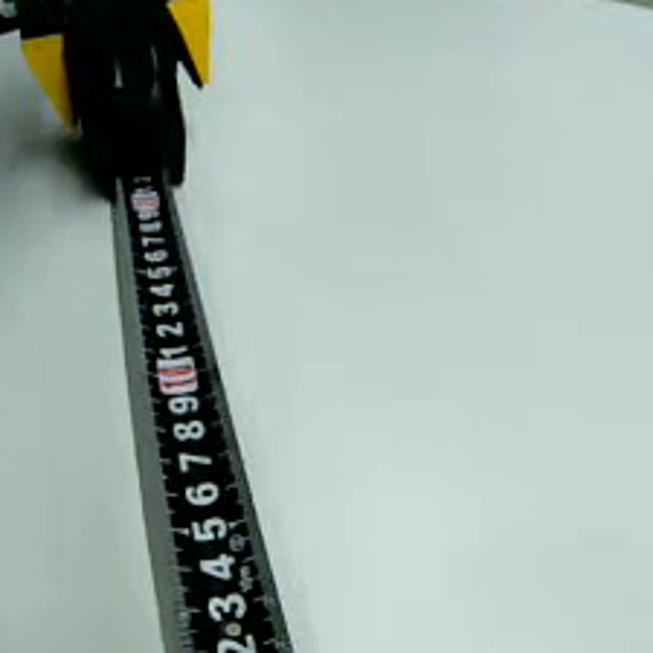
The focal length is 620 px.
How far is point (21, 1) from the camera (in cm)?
24.0
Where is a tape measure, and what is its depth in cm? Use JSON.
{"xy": [216, 593], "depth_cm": 13.4}
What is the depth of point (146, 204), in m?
0.232
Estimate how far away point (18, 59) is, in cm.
40.5
